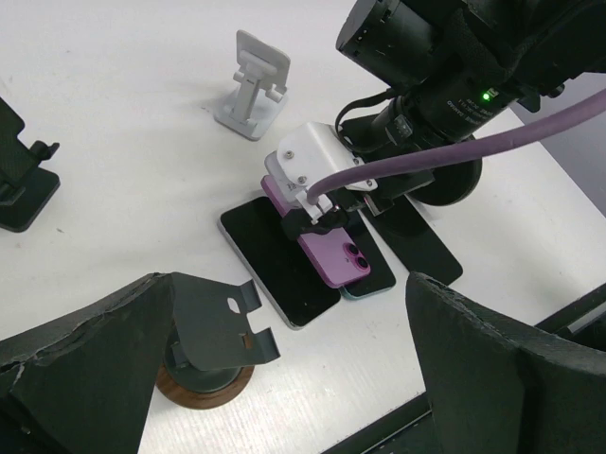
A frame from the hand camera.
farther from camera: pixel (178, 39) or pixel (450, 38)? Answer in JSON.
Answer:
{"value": "pixel (178, 39)"}
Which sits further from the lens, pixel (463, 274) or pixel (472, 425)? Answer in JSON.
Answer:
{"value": "pixel (463, 274)"}
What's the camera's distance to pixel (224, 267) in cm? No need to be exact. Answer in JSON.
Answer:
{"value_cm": 42}
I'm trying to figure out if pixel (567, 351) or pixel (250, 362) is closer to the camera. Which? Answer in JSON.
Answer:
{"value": "pixel (567, 351)"}
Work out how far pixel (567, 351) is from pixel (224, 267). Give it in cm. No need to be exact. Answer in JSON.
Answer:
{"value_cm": 36}
